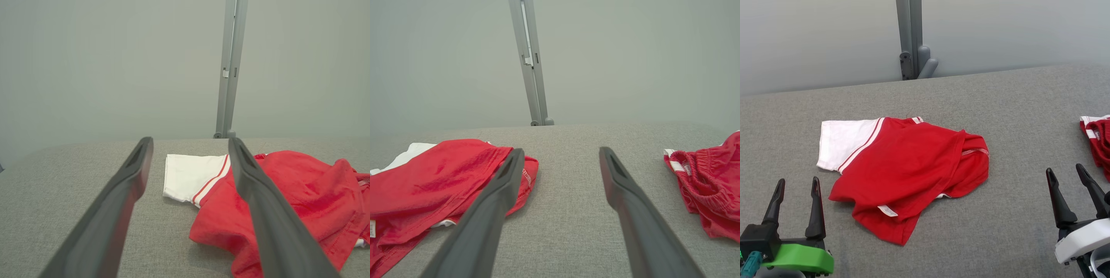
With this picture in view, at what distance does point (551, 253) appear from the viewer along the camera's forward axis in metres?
0.22

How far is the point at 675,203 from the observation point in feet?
0.84

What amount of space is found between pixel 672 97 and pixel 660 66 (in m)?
0.14

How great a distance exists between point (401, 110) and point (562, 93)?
0.76 meters

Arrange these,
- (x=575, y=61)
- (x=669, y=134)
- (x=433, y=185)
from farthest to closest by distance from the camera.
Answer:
1. (x=575, y=61)
2. (x=669, y=134)
3. (x=433, y=185)

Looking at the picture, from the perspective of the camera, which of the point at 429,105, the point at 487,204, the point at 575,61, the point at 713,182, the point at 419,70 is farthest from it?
the point at 429,105

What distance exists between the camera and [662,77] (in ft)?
2.23

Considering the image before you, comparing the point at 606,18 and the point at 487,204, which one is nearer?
the point at 487,204

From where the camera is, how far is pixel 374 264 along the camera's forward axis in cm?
21.6

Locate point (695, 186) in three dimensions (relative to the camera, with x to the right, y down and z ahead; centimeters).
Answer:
(18.9, 6.4, 25.3)

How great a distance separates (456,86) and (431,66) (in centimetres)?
11.9

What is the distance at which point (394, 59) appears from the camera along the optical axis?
0.74m

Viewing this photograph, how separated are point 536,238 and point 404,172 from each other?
22.5 centimetres

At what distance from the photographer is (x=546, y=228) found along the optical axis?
0.24 meters

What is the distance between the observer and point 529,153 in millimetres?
382

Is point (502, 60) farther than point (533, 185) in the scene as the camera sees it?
Yes

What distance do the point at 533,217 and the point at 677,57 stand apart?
0.70m

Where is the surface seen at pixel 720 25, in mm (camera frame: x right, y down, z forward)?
(521, -358, 574)

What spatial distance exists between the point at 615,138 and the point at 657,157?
3.76 inches

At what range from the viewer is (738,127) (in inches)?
29.15

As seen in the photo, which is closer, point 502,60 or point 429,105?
point 502,60

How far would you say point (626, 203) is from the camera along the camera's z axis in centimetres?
7.5

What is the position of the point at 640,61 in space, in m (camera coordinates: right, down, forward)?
(0.302, -0.269, 0.662)
